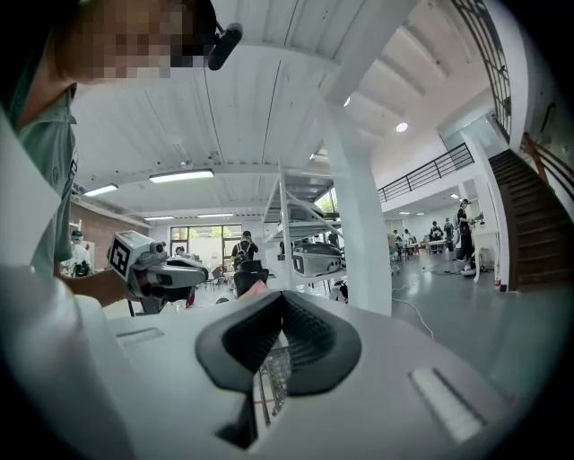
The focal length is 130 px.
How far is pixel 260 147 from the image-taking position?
2200 mm

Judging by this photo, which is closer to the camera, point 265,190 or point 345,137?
point 345,137

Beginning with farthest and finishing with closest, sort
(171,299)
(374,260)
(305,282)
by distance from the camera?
(305,282) > (374,260) > (171,299)

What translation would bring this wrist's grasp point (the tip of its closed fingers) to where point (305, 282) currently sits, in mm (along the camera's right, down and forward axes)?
(167, 365, 879)

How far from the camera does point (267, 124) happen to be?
1.721 metres

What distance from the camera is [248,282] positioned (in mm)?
1871

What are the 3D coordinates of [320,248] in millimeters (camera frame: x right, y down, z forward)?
(310, 177, 1130)

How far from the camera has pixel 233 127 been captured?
1.675 m

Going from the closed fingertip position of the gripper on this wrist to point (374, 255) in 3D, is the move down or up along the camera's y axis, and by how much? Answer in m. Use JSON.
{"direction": "down", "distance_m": 0.138}

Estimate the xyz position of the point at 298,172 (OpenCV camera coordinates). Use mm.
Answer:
(124, -487, 1159)

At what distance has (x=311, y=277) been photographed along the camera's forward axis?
1.037 metres

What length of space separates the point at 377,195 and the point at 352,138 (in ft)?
1.805

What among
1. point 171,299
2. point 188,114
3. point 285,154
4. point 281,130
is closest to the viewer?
point 171,299

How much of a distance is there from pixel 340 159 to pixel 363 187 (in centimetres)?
30.0

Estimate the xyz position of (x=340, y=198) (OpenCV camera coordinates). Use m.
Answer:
(0.451, -0.238, 1.037)

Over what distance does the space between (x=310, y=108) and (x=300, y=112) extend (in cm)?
15.1

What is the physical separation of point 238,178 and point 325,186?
232.5 centimetres

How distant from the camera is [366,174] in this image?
943mm

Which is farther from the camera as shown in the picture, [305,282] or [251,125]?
[251,125]

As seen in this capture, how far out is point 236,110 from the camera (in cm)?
140.4

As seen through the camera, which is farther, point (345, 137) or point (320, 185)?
point (320, 185)

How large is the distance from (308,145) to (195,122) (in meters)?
1.690

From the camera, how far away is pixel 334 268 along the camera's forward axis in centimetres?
108.9

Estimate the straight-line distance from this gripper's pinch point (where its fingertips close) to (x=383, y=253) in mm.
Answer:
1036

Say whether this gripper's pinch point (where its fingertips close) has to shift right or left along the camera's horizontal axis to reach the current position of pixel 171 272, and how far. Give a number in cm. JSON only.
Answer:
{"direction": "left", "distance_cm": 17.8}

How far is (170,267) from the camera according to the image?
19.0 cm

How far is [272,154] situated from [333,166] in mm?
1720
